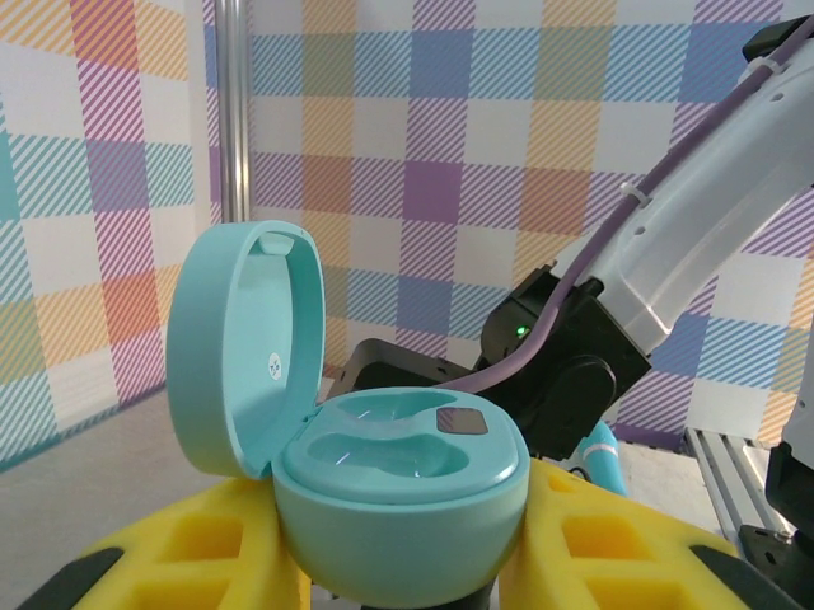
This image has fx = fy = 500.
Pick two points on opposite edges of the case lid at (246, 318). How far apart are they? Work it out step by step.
Actual span: about 3.9 cm
Opposite edges: (246, 223), (246, 477)
Apparent span = 477 - 223 = 254 px
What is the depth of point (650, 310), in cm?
24.8
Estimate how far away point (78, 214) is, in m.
0.598
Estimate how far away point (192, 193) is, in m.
0.774
